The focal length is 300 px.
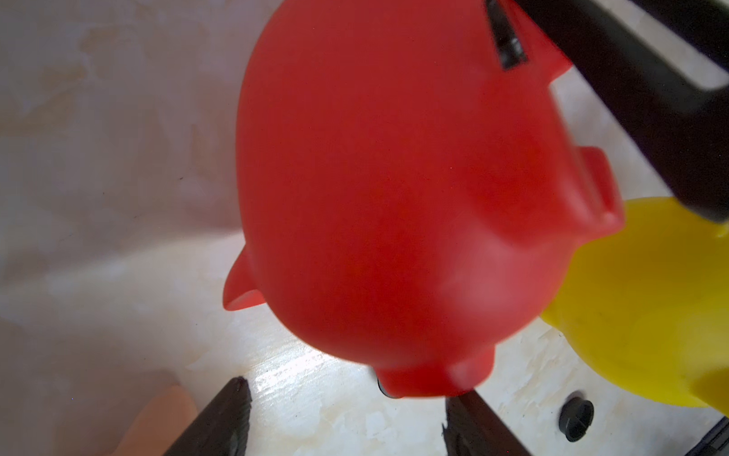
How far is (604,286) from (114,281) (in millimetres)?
255

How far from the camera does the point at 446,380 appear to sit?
0.07m

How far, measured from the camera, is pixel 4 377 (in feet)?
0.36

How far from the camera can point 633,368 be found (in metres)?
0.19

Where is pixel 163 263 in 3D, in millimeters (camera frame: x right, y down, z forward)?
(-88, 15, 126)

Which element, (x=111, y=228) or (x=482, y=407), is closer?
(x=482, y=407)

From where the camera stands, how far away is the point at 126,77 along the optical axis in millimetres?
110

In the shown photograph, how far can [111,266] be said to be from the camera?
118mm

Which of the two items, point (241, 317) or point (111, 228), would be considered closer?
point (111, 228)

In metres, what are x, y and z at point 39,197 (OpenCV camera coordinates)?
(-0.121, -0.010, 0.104)

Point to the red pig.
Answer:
[399,176]

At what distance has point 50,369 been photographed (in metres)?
0.11

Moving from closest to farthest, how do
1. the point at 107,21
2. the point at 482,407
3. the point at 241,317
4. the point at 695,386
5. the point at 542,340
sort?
the point at 482,407 < the point at 107,21 < the point at 241,317 < the point at 695,386 < the point at 542,340

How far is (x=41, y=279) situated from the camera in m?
0.11

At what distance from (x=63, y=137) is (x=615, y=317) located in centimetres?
27.9

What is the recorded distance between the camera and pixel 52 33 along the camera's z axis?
0.324 feet

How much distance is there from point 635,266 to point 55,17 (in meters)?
0.28

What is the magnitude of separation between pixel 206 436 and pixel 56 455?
0.12 m
